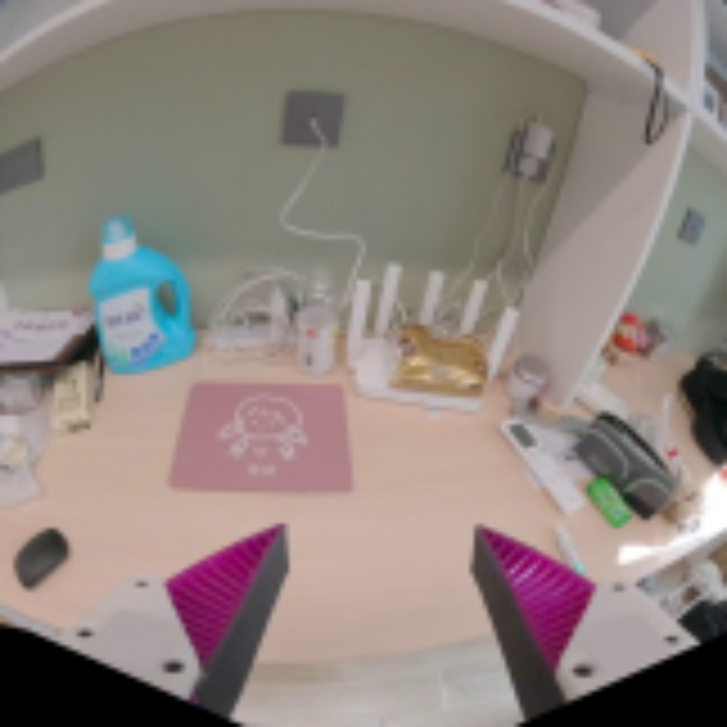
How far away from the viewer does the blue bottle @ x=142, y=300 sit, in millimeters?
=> 557 millimeters
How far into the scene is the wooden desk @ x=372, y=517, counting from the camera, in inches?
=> 19.5 inches
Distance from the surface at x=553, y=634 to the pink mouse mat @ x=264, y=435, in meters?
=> 0.538 meters
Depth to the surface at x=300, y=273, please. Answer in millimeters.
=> 705 millimeters
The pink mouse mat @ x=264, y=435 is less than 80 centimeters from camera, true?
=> Yes
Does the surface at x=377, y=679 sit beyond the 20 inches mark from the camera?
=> Yes
